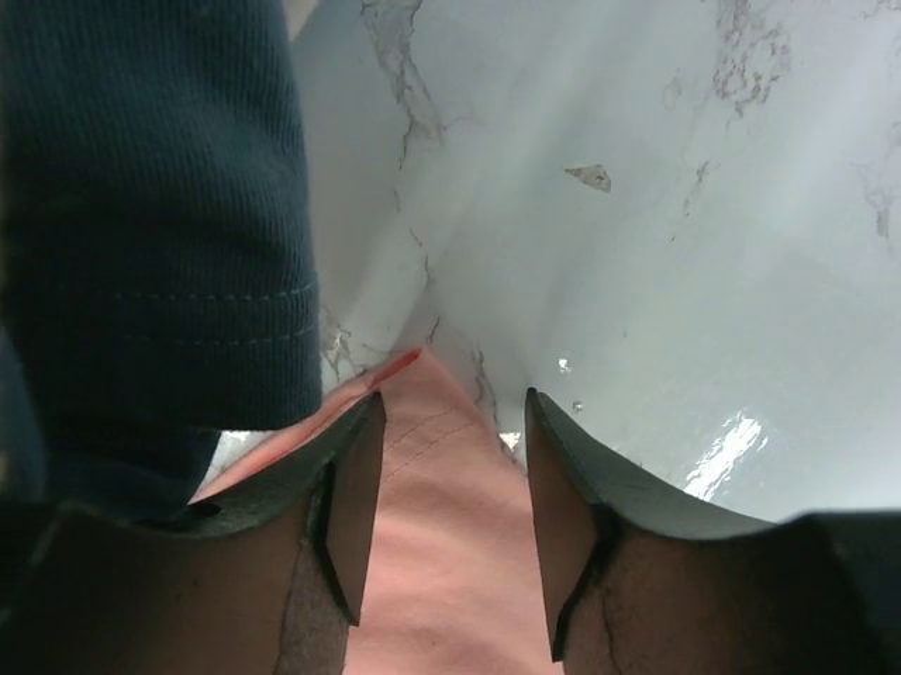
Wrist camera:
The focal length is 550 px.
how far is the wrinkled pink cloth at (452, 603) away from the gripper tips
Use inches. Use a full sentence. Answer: Measured from the fingertips, the wrinkled pink cloth at (452, 603) is 3 inches away.
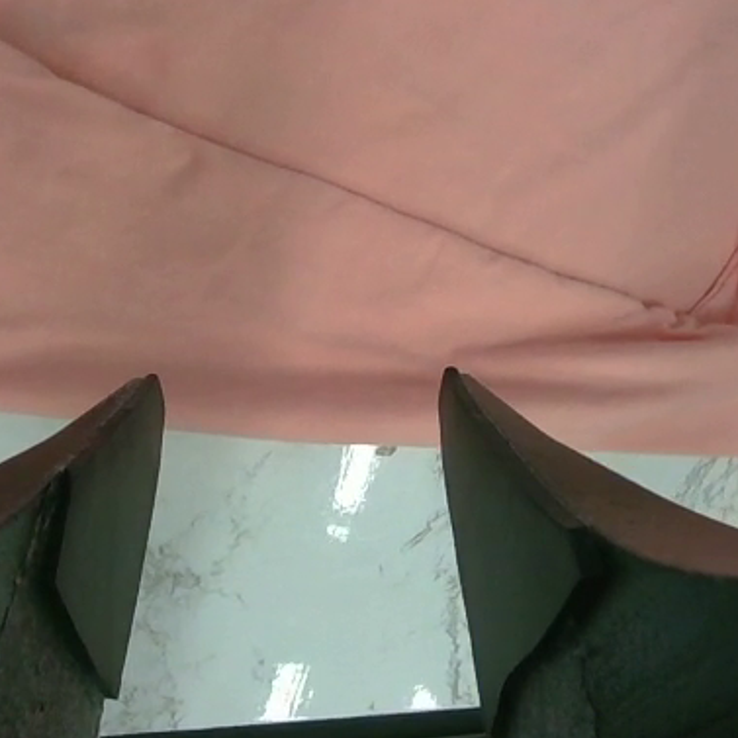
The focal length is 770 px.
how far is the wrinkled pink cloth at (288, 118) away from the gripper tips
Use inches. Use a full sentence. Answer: Measured from the fingertips, the wrinkled pink cloth at (288, 118) is 6 inches away.
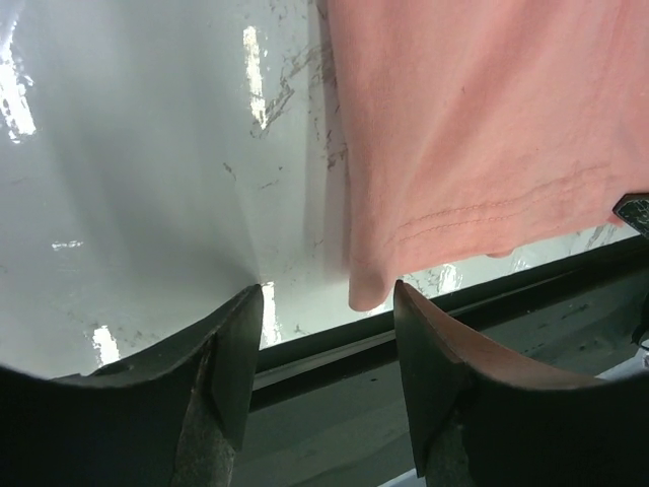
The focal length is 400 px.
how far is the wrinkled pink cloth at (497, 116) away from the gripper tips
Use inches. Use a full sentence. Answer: Measured from the fingertips, the wrinkled pink cloth at (497, 116) is 4 inches away.
